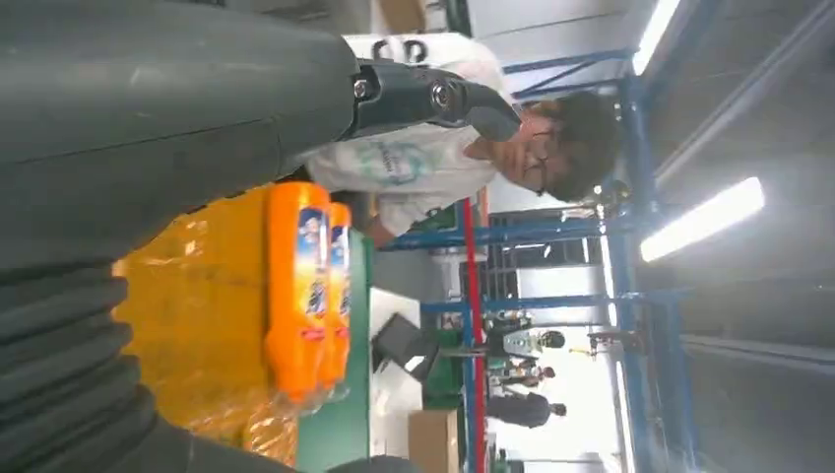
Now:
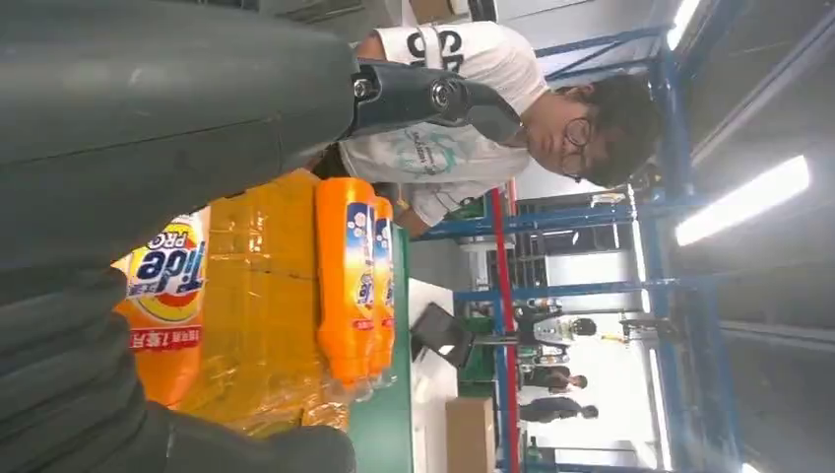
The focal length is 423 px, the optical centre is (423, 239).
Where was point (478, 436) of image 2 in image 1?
[440, 449]
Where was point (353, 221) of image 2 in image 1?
[304, 227]
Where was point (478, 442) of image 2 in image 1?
[441, 456]
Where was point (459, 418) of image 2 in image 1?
[421, 431]
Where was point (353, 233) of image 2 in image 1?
[305, 239]
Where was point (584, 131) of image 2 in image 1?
[546, 146]
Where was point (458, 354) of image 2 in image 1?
[421, 365]
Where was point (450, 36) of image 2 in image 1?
[416, 46]
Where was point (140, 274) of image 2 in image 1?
hidden
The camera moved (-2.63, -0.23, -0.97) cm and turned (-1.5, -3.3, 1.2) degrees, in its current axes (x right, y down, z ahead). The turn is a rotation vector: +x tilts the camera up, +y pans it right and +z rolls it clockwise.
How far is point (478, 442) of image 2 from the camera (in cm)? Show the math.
In image 1: (441, 456)
Lens distortion: small
Without the rotation = (441, 456) rotated by (1.5, 3.3, -1.2) degrees = (469, 442)
Parallax in x = 469 - 478 = -9 px, too small to triangulate
Depth by eye ≈ 118.8 cm
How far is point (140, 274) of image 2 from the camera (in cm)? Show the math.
In image 1: hidden, so can't triangulate
Depth by eye ≈ 24.3 cm
